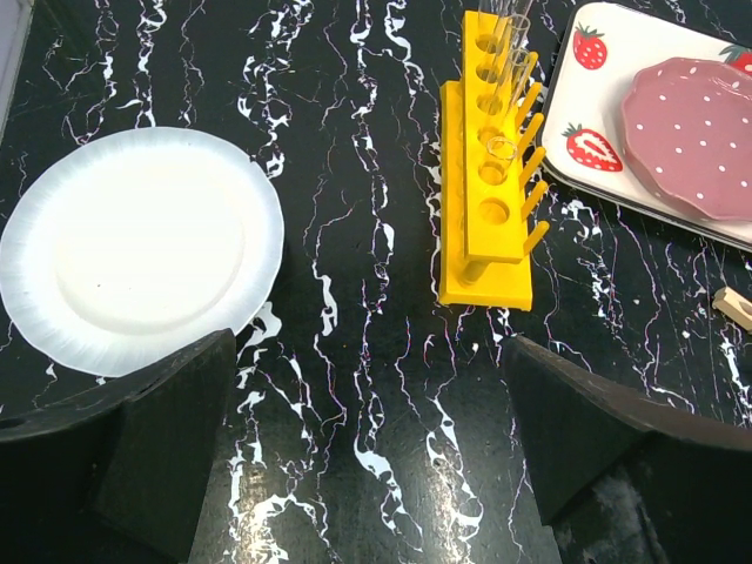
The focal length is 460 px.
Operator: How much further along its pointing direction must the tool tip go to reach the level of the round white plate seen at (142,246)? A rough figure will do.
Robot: 18 cm
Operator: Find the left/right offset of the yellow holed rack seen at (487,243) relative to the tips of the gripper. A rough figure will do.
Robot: 7 cm to the right
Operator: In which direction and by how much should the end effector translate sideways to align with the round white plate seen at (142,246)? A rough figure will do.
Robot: 19 cm to the left
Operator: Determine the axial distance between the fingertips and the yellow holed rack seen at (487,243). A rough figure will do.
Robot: 14 cm
